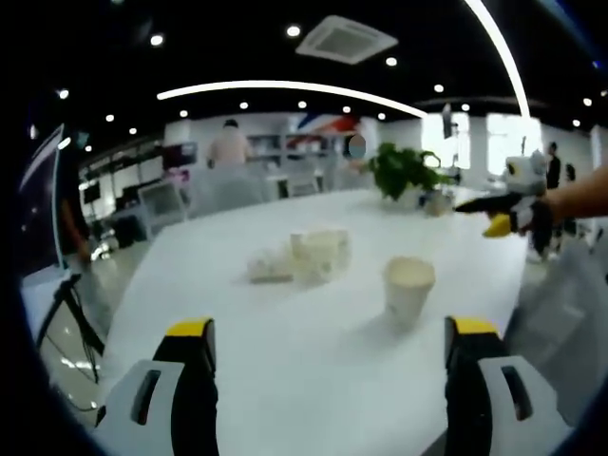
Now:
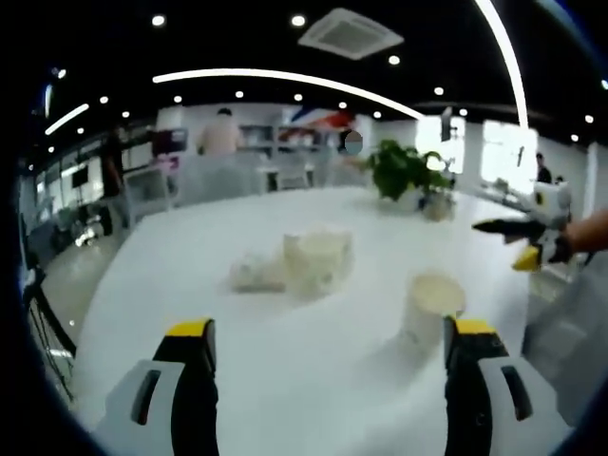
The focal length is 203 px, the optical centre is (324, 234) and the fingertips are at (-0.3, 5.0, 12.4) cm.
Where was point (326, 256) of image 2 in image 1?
[323, 248]
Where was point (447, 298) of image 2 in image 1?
[420, 274]
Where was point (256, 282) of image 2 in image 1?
[270, 274]
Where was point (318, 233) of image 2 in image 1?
[320, 231]
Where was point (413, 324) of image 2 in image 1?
[392, 298]
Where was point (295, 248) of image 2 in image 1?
[299, 244]
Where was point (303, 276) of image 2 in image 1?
[307, 267]
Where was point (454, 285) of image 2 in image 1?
[427, 263]
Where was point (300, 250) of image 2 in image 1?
[303, 245]
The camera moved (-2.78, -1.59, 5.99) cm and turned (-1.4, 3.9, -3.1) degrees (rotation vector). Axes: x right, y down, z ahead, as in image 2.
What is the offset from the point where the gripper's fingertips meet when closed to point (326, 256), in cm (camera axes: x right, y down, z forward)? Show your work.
Match in image 1: (323, 248)
Lens distortion: small
Corrected for the turn = (323, 248) rotated by (1.4, -3.9, 3.1) degrees = (309, 243)
Disparity in x = 309 − 326 = -17 px
Pixels from centre = 309 − 324 = -15 px
Depth = (focal length × move right − pixels from centre × move ahead) ÷ disparity = (203 × (-2.78) − (-15) × 5.99) ÷ (-17) = (-564.34 − (-89.85)) ÷ (-17) = -474.49 ÷ (-17) = 27.9 cm
Right of the camera = (x − centre x) × depth ÷ focal length = (326 − 324) × 27.9 ÷ 203 = 0.3 cm
Down from the camera = (y − centre y) × depth ÷ focal length = (256 − 234) × 27.9 ÷ 203 = 3.0 cm
Offset = (right, down, depth) − fingertips = (0.3, 3.0, 27.9) − (-0.3, 5.0, 12.4) = (0.6, -2.0, 15.5) cm
Is that point where the fingertips would close? no
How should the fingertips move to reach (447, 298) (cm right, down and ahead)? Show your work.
Match in image 1: (420, 274)
Lens distortion: too large to triangulate
Depth by eye ≈ 17.5 cm
Right of the camera ≈ 12.8 cm
Down from the camera ≈ 6.7 cm
Offset = (right, down, depth) − fingertips = (12.8, 6.7, 17.5) − (-0.3, 5.0, 12.4) = (13.1, 1.7, 5.1) cm
Is that point where the fingertips would close? no
